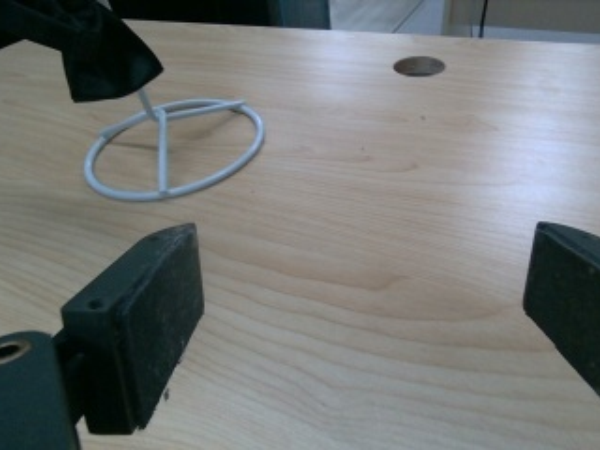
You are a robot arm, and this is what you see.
more distant: the point at [492, 147] or the point at [533, 381] - the point at [492, 147]
measured distance the point at [533, 381] to the point at [390, 240] - 0.097 metres
measured depth of the point at [449, 38] - 0.427 metres
the point at [353, 34] distance from viewpoint - 0.469 metres
farther item, the point at [342, 317] vs the point at [390, 240] - the point at [390, 240]
